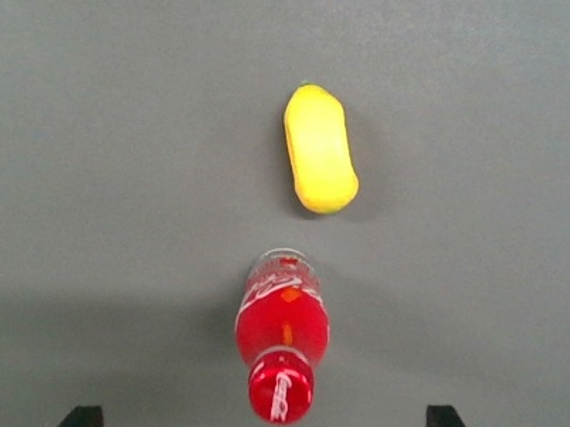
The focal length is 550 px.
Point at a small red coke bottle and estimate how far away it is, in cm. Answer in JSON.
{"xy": [281, 319], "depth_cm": 26.9}
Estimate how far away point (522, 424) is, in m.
0.43
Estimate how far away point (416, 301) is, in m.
0.41
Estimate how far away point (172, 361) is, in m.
0.41
